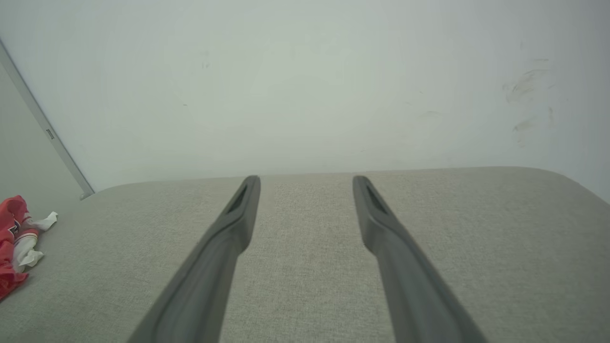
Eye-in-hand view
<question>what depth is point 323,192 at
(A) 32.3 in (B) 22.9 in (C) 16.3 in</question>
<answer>(C)</answer>
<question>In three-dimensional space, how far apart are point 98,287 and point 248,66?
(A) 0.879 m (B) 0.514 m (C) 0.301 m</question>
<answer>(B)</answer>
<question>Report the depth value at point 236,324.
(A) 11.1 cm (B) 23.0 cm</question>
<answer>(B)</answer>
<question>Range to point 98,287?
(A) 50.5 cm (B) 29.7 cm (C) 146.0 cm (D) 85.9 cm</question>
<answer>(B)</answer>
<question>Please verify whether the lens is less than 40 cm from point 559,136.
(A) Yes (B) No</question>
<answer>(B)</answer>
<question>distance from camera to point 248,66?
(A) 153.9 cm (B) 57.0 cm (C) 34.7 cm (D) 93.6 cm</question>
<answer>(B)</answer>
